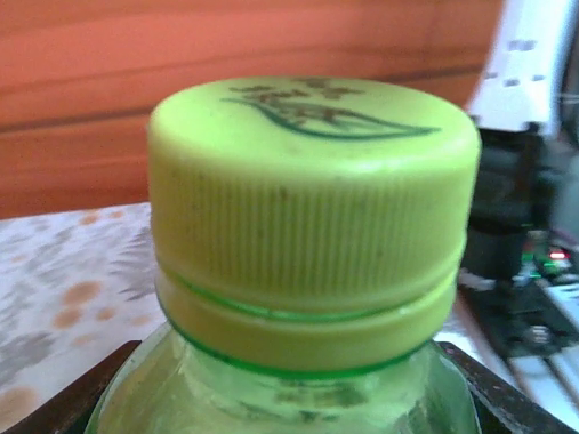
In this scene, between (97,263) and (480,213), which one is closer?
(480,213)

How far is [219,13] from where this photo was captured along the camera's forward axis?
58.4cm

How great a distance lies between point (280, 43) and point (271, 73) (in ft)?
0.138

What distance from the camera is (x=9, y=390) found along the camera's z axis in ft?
1.230

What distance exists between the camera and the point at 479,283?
1.341ft

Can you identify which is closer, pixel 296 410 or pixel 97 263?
pixel 296 410

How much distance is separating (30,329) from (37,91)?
0.358 metres

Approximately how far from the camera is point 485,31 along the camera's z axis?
2.041 feet

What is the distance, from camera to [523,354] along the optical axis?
0.351 meters

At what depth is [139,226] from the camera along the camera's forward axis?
0.600 m

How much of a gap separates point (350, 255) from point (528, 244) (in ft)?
1.291

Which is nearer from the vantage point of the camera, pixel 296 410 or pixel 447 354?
pixel 296 410

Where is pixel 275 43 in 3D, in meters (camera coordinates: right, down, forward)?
(-0.019, -0.238, 0.609)

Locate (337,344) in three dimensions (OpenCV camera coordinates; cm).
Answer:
(0.7, 1.7, 6.2)

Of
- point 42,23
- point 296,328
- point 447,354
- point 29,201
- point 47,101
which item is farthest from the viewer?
point 29,201

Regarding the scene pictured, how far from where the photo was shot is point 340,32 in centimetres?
60.8

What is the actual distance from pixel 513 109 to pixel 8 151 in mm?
681

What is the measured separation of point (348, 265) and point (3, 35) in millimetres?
703

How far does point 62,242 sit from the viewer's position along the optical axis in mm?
584

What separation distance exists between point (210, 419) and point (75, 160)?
27.30 inches

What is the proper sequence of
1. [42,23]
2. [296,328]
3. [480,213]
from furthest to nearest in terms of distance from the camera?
[42,23] > [480,213] > [296,328]

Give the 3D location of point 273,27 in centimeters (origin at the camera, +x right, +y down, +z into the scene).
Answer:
(-2.2, -25.6, 59.8)

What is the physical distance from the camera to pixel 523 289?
1.315 ft
